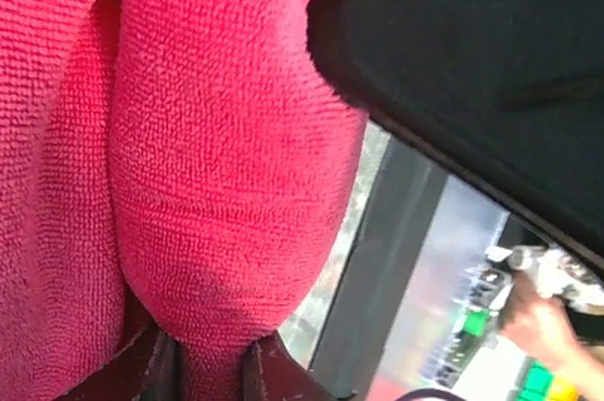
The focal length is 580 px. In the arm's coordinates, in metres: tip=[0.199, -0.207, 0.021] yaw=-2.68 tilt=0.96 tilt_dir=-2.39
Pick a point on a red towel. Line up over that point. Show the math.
Red towel: at (49, 101)
Where the gripper would land: (171, 291)
Offset right in the picture ≈ -0.028 m
Offset up in the picture ≈ 0.064 m
Picture right, in the arm's axes = (cos(yaw), sin(yaw)) = (cos(-2.68), sin(-2.68)) = (-0.895, -0.445)
Picture up, in the arm's axes = (-sin(yaw), cos(yaw)) = (0.445, -0.895)
Move = offset right · picture right + offset up · picture up = -0.028 · (-0.895, -0.445) + 0.064 · (0.445, -0.895) = (0.054, -0.045) m
Target = tip + move = (0.199, -0.207) + (0.054, -0.045) = (0.253, -0.252) m
Length of the move = √(0.054² + (-0.045)²) = 0.070 m
Lined up already (within 0.02 m)? 0.070 ≥ 0.02, so no
